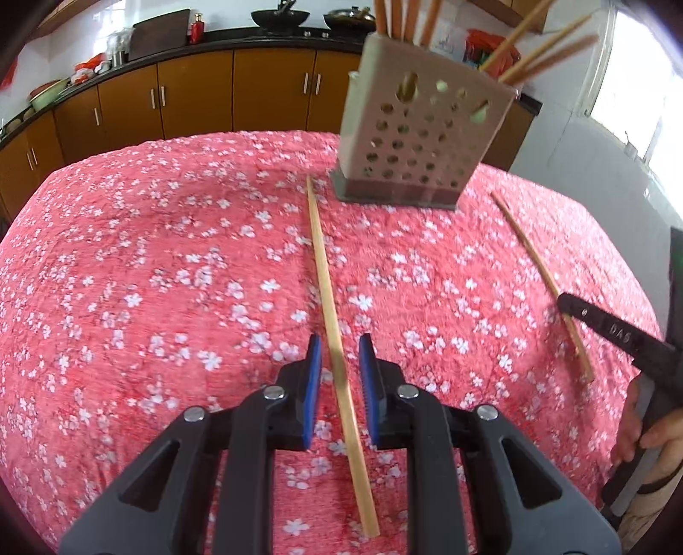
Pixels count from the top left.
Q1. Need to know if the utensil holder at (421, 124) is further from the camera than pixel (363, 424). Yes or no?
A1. yes

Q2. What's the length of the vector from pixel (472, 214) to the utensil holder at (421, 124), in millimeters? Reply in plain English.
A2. From pixel (472, 214) to the utensil holder at (421, 124) it is 129 mm.

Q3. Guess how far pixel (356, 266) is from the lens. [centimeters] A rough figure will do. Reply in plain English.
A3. In this image, the depth of pixel (356, 266) is roughly 18 cm.

